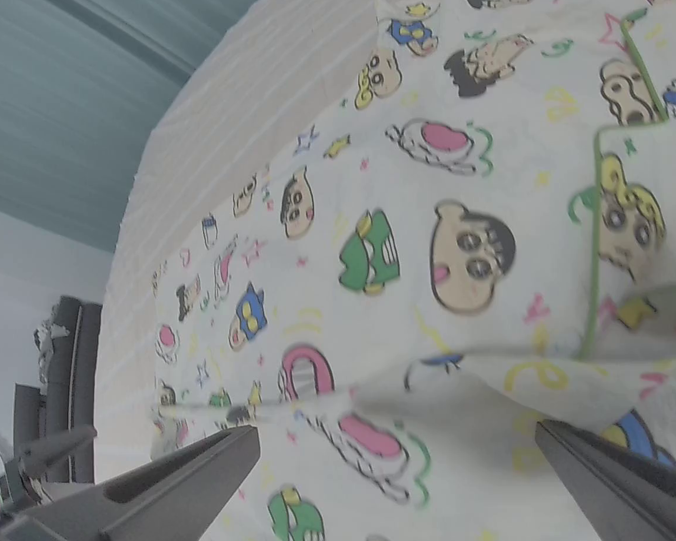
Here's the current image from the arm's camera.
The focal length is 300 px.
Find the distance between the point at (652, 219) and the camera. Measure in mm.

around 76 millimeters

Tell me the distance from the viewpoint to the point at (506, 389). Measure in mm.

around 89 millimeters

How far is the point at (559, 300) from me, looking through this camera in mm?

around 94 millimeters

What's the camera depth reading for the point at (510, 7) in mm?

around 143 millimeters

I'd like the distance from the camera to the point at (560, 123). Measure in mm.

around 114 millimeters

